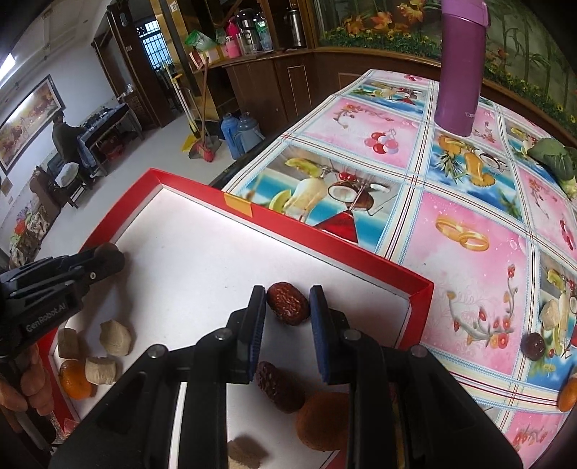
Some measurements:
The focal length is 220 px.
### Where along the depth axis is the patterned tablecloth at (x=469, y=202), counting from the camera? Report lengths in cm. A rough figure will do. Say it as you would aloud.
fifteen centimetres

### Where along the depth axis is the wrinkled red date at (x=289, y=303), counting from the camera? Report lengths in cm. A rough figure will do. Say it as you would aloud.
eleven centimetres

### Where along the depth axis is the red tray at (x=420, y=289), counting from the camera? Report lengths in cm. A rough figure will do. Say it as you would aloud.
ten centimetres

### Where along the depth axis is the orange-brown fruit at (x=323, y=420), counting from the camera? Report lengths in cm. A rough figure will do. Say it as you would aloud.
seven centimetres

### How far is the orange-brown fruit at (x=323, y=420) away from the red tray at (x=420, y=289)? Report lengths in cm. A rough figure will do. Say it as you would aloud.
eight centimetres

